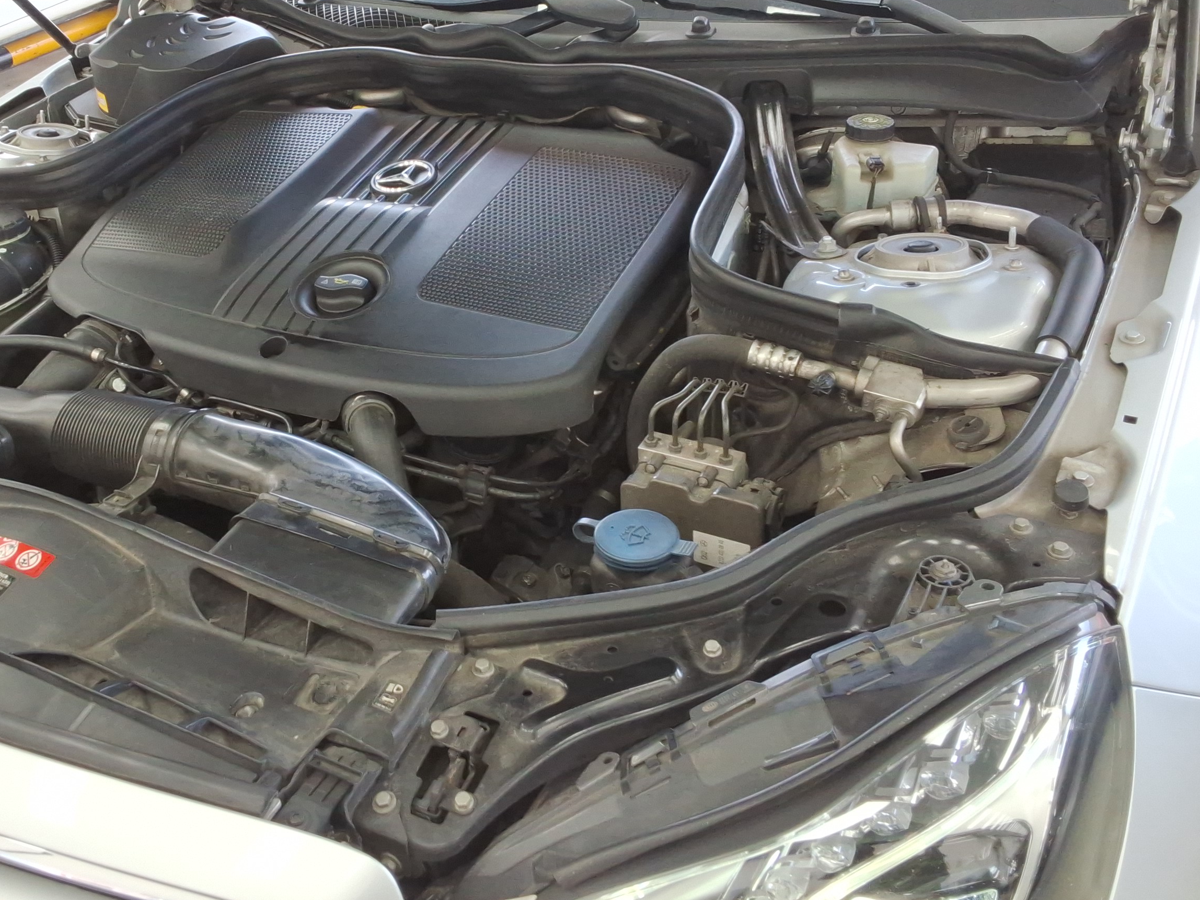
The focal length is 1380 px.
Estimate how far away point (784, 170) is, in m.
1.459
